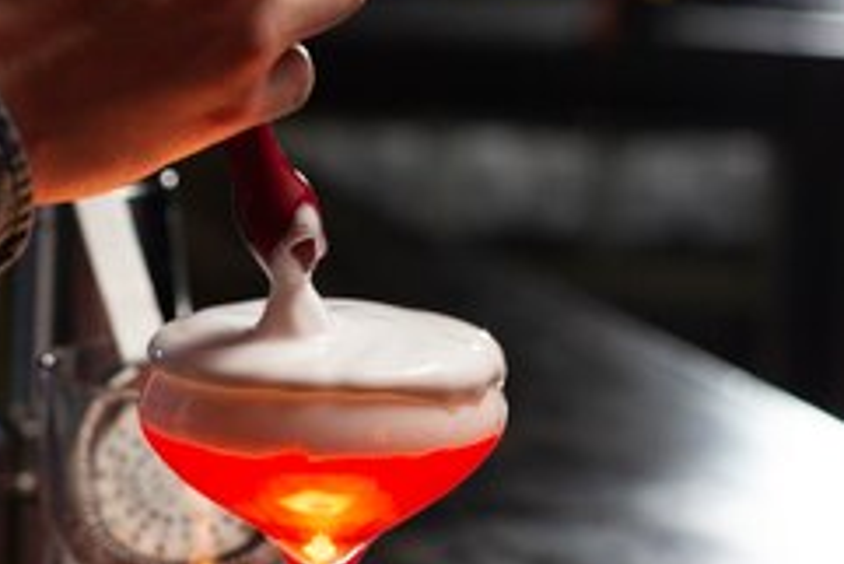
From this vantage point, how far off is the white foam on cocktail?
112.0 centimeters.

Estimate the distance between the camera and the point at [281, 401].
111.9 centimeters.

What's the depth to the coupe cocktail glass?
115.0 centimeters.

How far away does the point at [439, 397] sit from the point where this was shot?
112.4 centimeters.

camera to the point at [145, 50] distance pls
105.7 centimeters.

